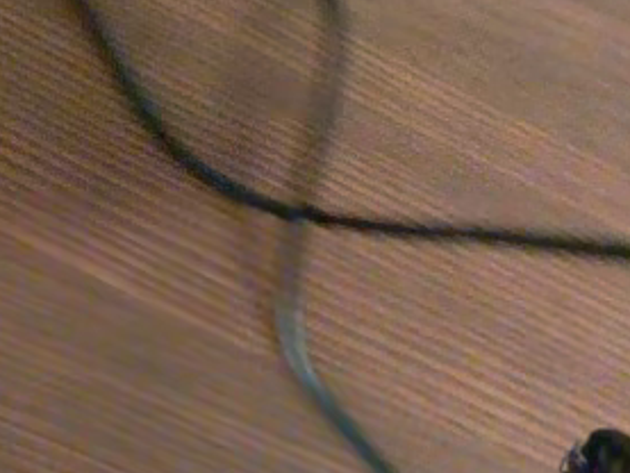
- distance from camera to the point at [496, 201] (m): 0.188
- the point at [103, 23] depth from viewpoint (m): 0.175
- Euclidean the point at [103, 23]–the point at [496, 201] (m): 0.106
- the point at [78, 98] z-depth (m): 0.169
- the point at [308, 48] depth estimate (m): 0.186
